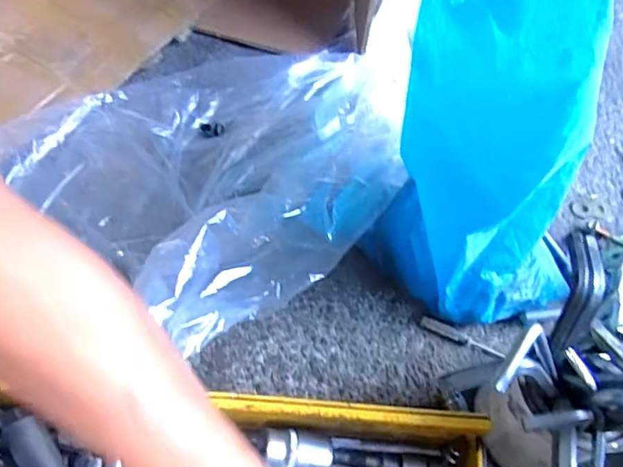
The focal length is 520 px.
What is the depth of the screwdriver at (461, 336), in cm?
54.7
